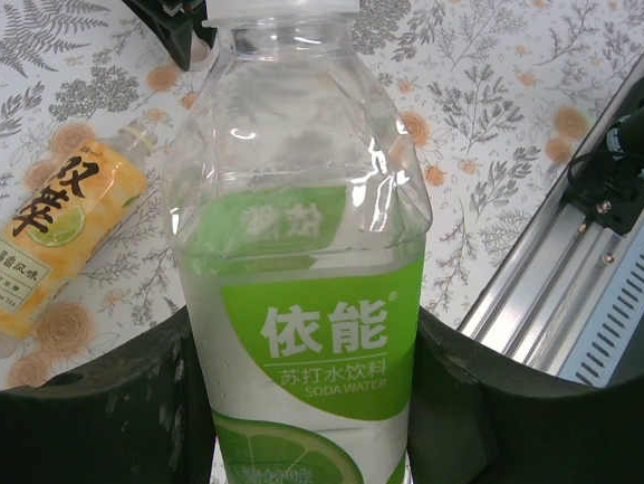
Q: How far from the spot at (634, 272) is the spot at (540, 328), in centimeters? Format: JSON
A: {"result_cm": 12.0}
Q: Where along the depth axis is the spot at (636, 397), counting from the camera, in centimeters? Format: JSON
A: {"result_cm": 3.9}
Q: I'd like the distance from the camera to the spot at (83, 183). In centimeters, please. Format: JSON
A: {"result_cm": 32.3}
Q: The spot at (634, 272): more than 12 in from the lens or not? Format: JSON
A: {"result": true}
